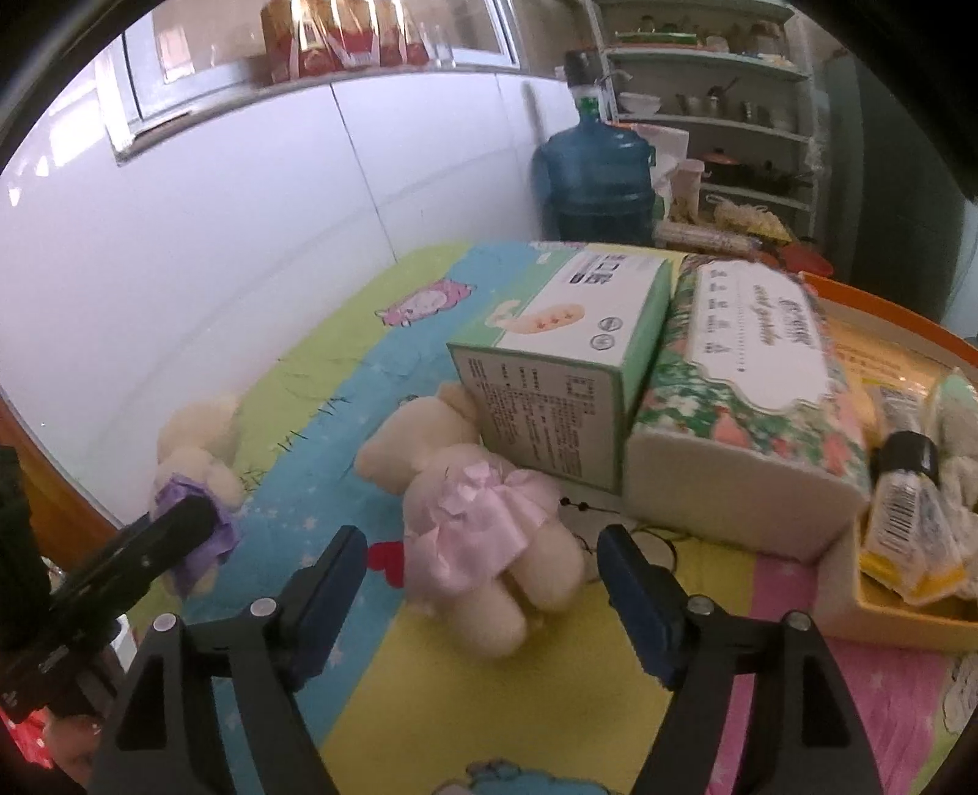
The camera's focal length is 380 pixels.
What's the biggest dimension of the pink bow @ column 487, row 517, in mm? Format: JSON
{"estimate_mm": 59}
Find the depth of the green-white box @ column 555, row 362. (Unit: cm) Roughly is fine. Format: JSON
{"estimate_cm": 11}
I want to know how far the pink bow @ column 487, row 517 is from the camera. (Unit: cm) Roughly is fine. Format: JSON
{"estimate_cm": 12}
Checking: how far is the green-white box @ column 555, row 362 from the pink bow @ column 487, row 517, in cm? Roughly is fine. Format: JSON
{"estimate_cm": 5}
